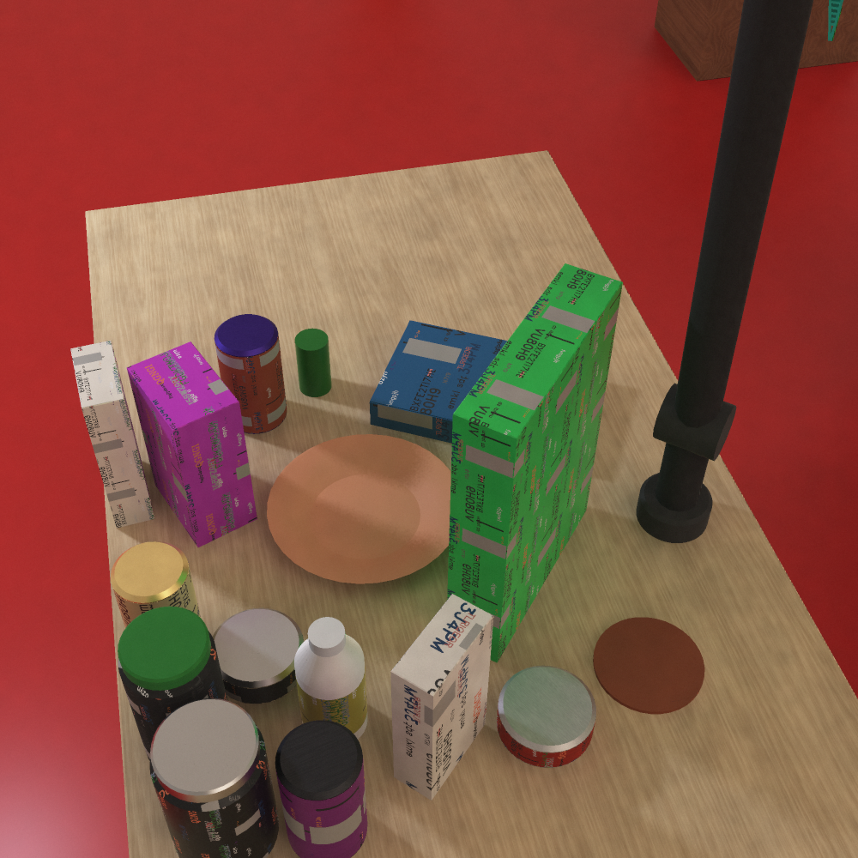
Measured from the camera, the coaster at (649, 665) is 107.6 centimeters away.
In camera coordinates, the bottle at (331, 677) has a depth of 94.9 centimeters.
Comparing the spot at (98, 512) with the can at (257, 655), the object at greater depth is the spot at (98, 512).
Measured point to point, the bottle at (331, 677) and the coaster at (649, 665) are 30.9 centimeters apart.
The spot at (645, 190) lies at roughly 279.5 centimeters from the camera.
The distance from the can at (257, 655) to the box at (440, 695) is 22.9 centimeters.
Of the two, the box at (440, 695) and the spot at (719, 711), the farther is the spot at (719, 711).
The 3D distance between the spot at (41, 842) and the spot at (397, 370) comes to 91.0 centimeters.
